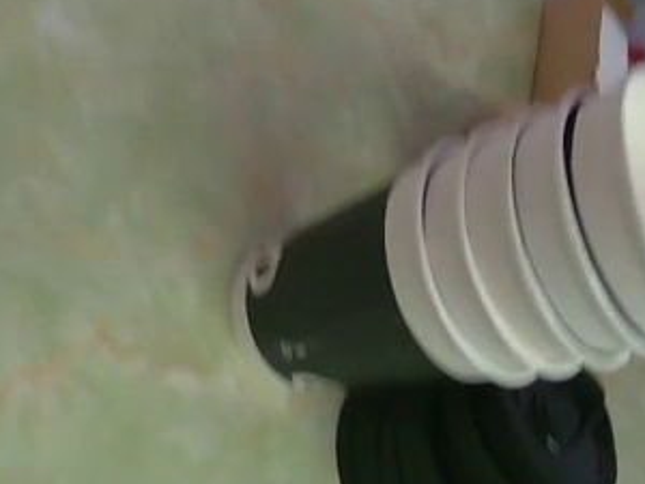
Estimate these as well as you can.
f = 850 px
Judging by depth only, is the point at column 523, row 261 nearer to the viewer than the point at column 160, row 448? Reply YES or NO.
YES
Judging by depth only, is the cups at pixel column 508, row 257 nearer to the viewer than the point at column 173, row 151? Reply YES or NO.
YES
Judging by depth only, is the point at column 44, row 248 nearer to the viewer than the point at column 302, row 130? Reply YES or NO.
YES
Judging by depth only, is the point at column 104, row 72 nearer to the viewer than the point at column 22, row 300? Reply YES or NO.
NO
